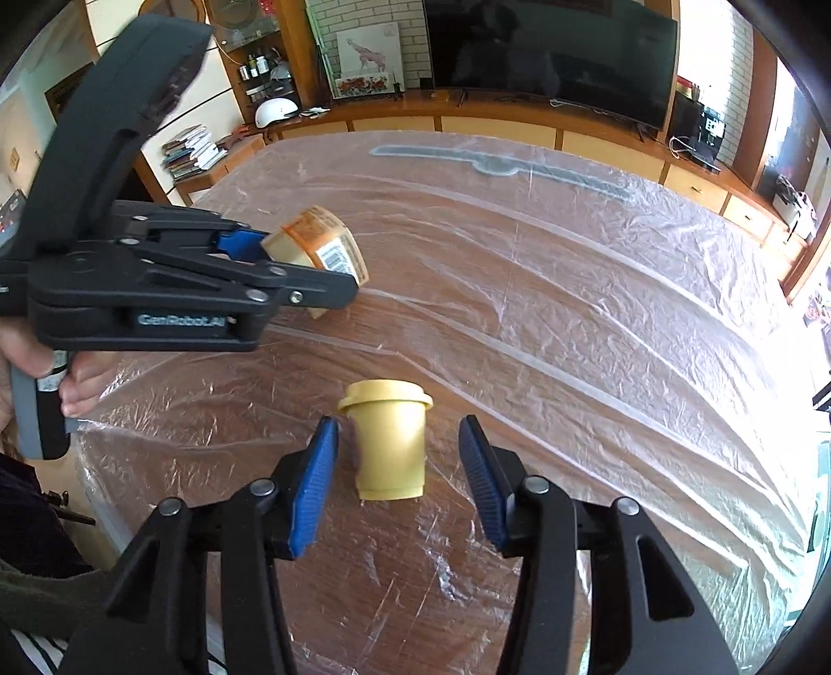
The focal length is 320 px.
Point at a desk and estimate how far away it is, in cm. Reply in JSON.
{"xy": [571, 311], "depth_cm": 15.8}
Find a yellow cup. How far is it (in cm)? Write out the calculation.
Location: (390, 442)
Edge pixels: (385, 378), (387, 500)
Size in pixels = sqrt((387 - 385)^2 + (500 - 378)^2) = 122 px
Physical size ≈ 4.3 cm
Depth = focal length * physical size / size in pixels = 320 * 4.3 / 122 = 11.3 cm
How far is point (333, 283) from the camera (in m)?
0.139
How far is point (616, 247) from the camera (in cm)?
18.2
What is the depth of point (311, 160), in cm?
30.8
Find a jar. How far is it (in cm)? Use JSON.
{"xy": [322, 243], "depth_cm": 13.6}
